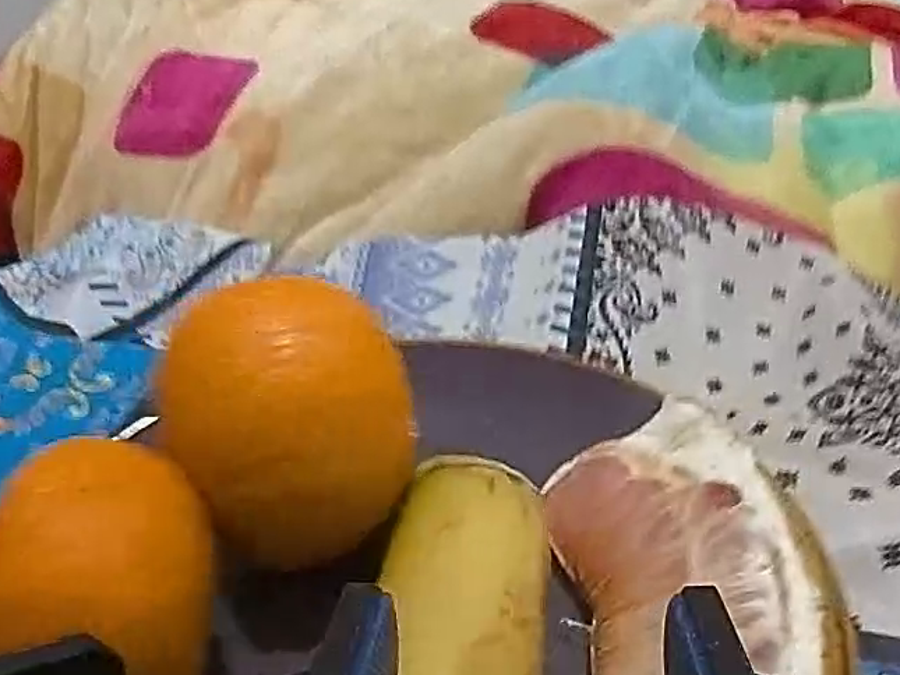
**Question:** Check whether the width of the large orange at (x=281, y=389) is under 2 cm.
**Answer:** Nope.

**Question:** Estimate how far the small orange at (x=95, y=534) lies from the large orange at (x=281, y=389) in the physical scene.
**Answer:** 4.6 cm.

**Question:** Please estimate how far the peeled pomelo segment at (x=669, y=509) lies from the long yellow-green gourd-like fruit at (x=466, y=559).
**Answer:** 4.8 cm.

